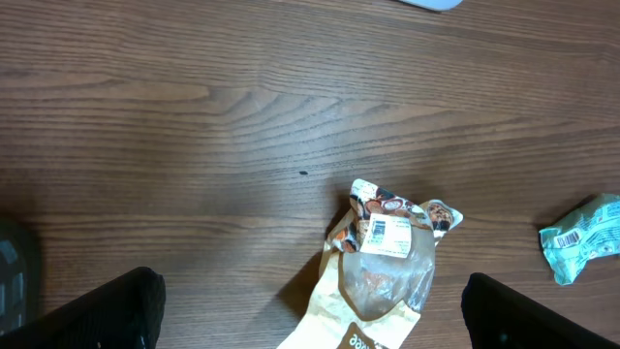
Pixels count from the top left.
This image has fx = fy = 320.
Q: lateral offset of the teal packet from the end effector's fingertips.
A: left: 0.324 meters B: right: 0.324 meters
B
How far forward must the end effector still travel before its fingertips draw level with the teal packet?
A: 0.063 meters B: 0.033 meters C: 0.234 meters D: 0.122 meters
C
